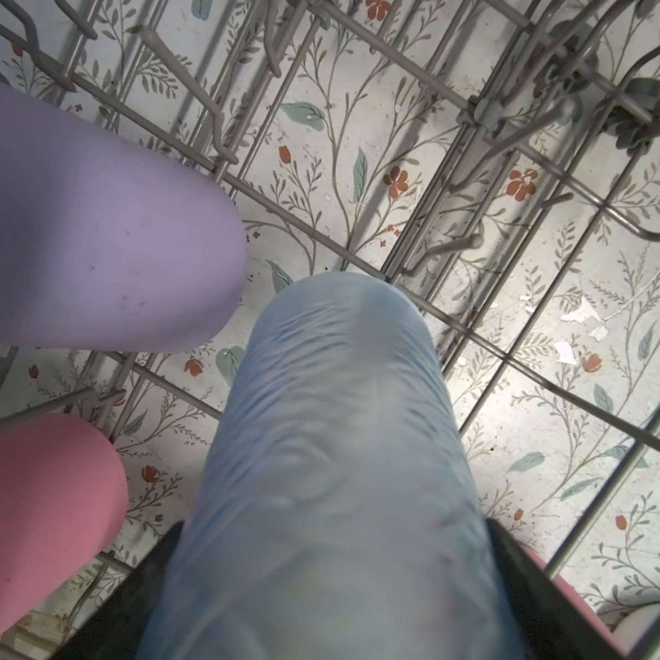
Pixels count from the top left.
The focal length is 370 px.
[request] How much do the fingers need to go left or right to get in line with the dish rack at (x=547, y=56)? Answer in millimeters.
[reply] Right: 109 millimeters
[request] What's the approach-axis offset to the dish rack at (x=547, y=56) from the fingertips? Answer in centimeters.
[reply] Approximately 15.9 centimeters
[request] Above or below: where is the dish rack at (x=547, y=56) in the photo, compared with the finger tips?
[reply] Above
